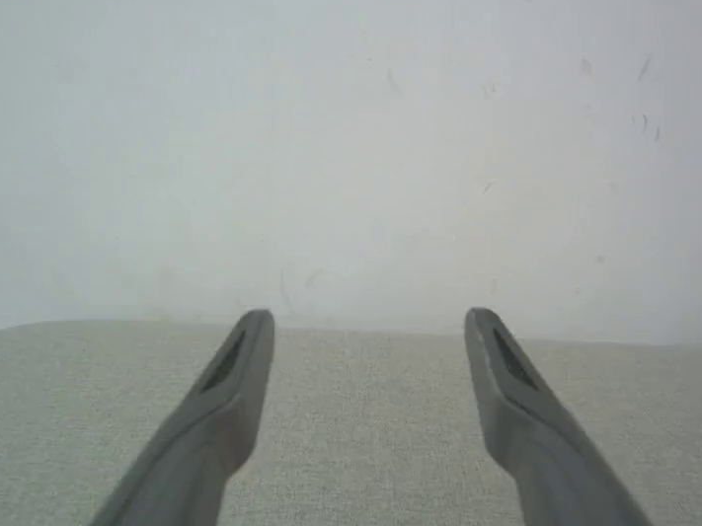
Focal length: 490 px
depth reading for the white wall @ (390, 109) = 51 cm
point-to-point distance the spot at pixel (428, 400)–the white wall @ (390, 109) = 31 cm
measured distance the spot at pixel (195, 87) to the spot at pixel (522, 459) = 53 cm
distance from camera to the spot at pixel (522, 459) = 7 cm
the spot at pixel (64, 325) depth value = 49 cm
